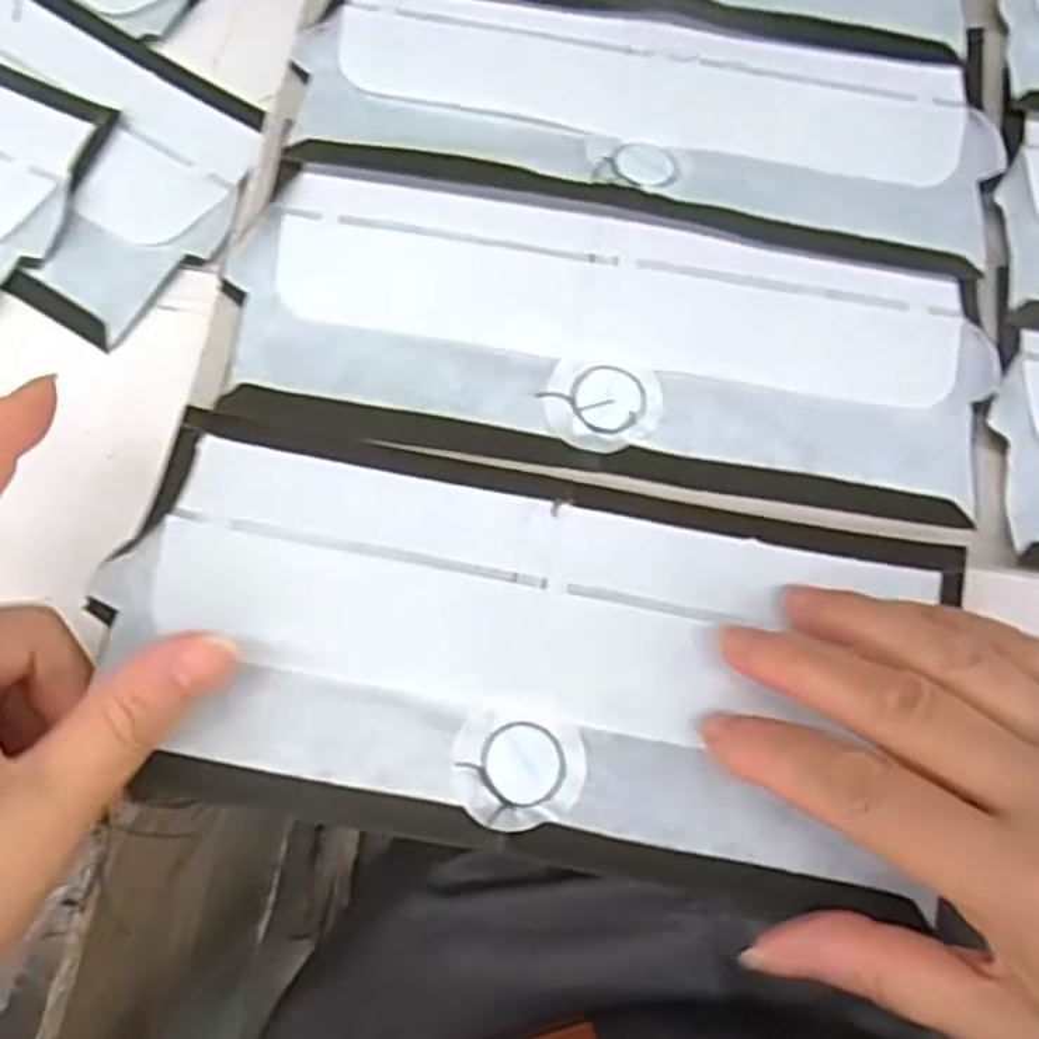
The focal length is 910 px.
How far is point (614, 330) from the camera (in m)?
0.285
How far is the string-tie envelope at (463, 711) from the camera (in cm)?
25.7
